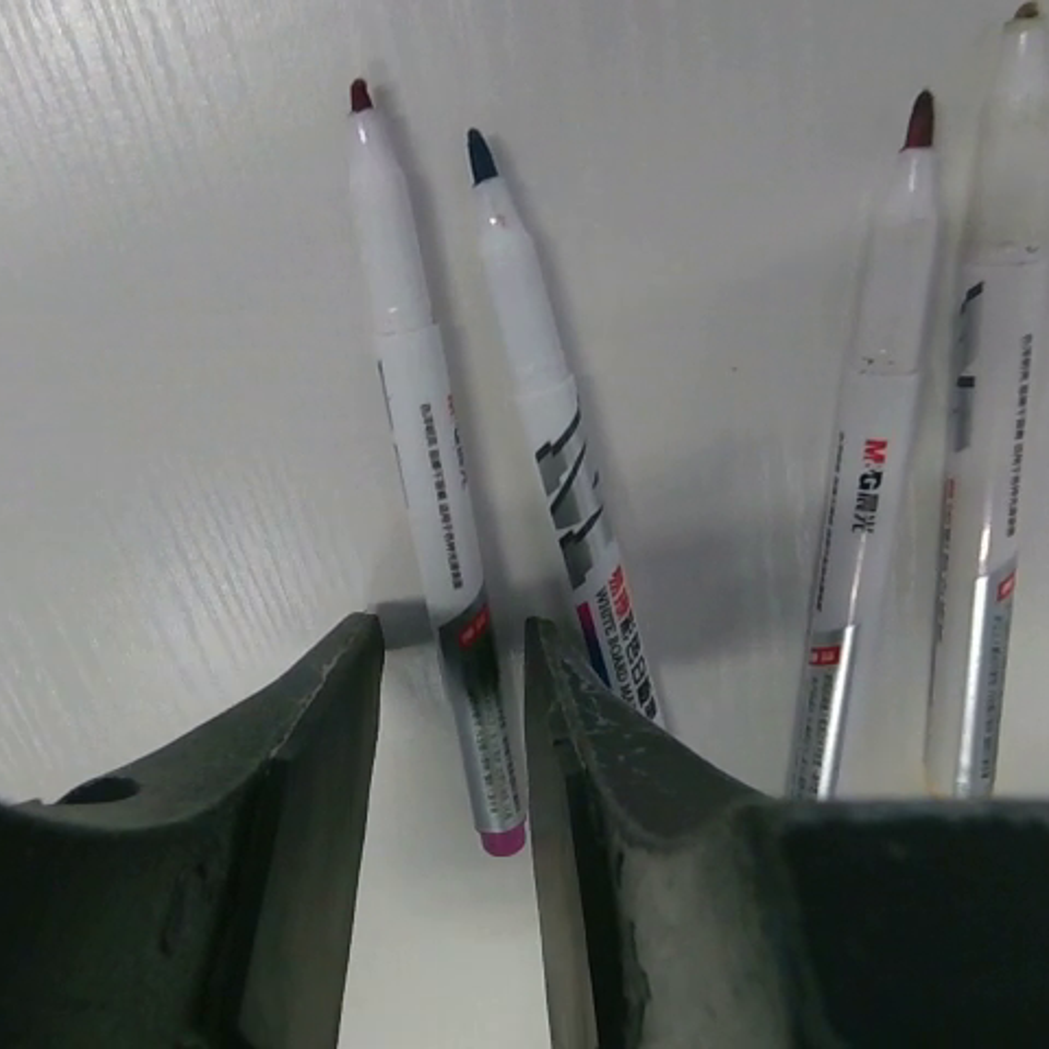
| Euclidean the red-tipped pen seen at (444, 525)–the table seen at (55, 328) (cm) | 7 |
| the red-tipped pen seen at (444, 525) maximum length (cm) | 13 |
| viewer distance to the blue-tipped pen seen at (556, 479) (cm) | 13 |
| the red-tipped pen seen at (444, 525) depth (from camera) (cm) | 13 |
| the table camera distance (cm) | 13 |
